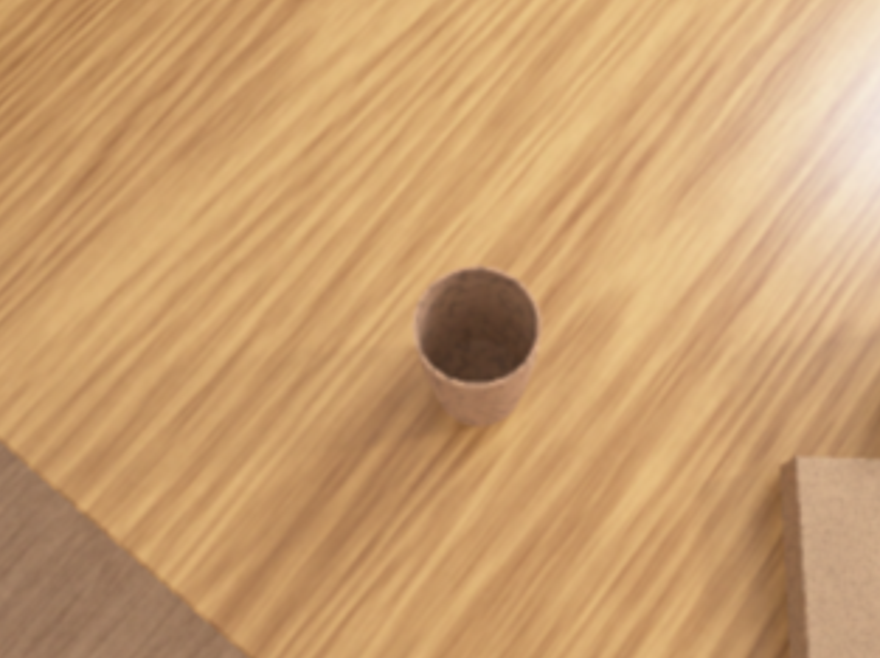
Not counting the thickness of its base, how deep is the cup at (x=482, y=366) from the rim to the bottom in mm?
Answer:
70
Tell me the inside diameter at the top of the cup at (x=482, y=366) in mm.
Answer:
46
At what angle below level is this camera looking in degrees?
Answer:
69
